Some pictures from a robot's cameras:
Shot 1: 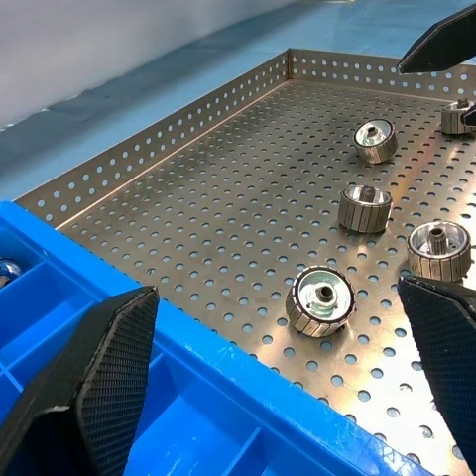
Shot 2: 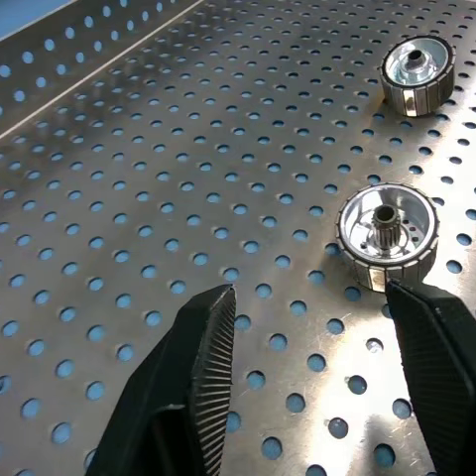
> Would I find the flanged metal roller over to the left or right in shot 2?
right
